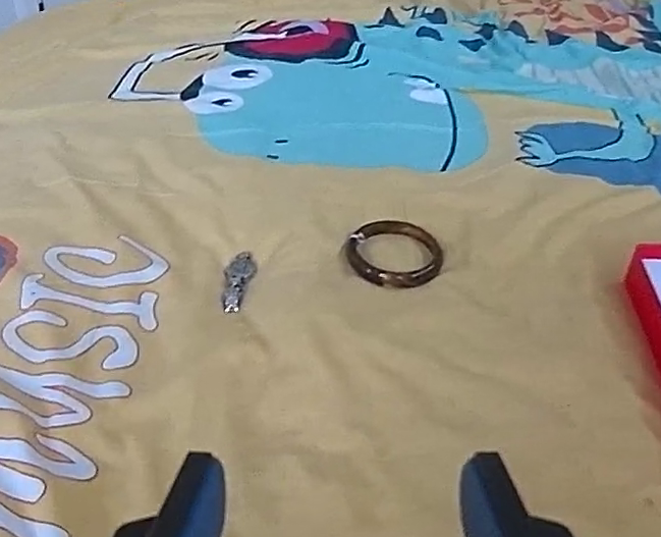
point x=654, y=6 distance from viewpoint: 1051 millimeters.
deeper of point x=10, y=32 and point x=291, y=229: Point x=10, y=32.
viewer distance to point x=377, y=480: 339 millimeters.
further back: point x=12, y=442 or point x=259, y=156: Point x=259, y=156.
